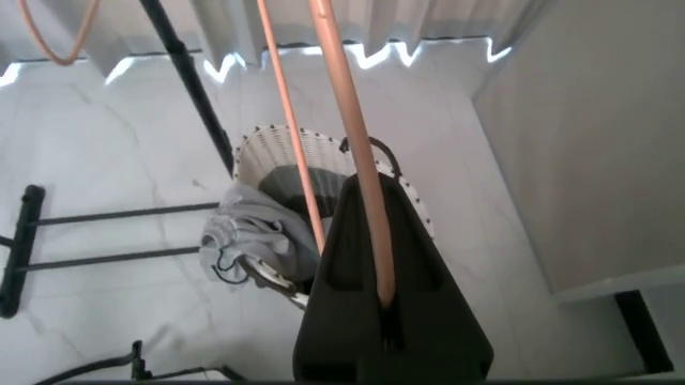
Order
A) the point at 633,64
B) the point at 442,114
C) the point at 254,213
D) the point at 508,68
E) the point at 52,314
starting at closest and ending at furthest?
the point at 254,213 → the point at 633,64 → the point at 52,314 → the point at 508,68 → the point at 442,114

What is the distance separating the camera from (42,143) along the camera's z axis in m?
1.222

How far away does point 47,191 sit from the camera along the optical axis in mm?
1151

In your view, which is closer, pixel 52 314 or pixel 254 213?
pixel 254 213

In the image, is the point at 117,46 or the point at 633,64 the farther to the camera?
the point at 117,46

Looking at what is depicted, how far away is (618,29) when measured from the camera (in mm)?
842

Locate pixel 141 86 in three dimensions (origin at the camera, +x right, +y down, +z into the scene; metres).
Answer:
(-0.777, -0.417, 1.345)

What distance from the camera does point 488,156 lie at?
130.1 cm

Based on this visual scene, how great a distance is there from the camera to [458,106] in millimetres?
1396

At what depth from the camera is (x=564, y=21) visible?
3.225 ft

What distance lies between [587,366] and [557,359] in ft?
0.290

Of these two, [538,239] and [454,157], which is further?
[454,157]

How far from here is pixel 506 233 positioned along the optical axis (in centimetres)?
117.5

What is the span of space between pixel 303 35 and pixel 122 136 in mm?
785

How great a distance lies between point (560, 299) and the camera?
41.63 inches

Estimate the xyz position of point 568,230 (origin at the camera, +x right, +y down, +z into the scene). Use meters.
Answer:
(0.672, 0.111, 1.015)

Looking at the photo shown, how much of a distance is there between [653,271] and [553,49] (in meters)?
0.654

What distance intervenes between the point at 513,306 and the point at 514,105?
26.43 inches

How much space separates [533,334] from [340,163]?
806 millimetres

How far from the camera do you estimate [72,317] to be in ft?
3.282

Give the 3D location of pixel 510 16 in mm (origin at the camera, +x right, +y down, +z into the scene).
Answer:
(675, -704, 1373)

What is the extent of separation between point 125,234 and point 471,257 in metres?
1.124

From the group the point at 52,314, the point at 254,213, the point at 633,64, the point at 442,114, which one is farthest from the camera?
the point at 442,114
